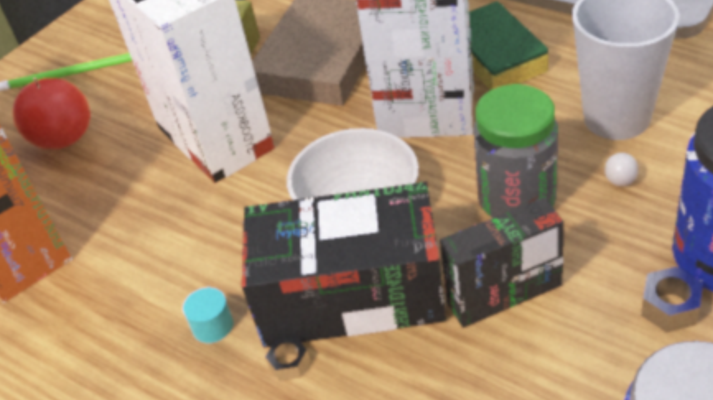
Q: Tell me the distance from the camera to the ball located at (621, 170). In inches, please. Format: JSON
A: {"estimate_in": 28.8}
Q: Would you say the pen located at (63, 71) sits under 20 inches away from the camera? Format: JSON
A: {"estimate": false}
Q: depth from camera for the box located at (414, 13)
In inches, please. Format: JSON
A: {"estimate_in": 28.7}
Q: Distance of the pen located at (63, 71) relative to the box located at (414, 13)? In inches, please. Format: JSON
A: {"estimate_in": 15.1}
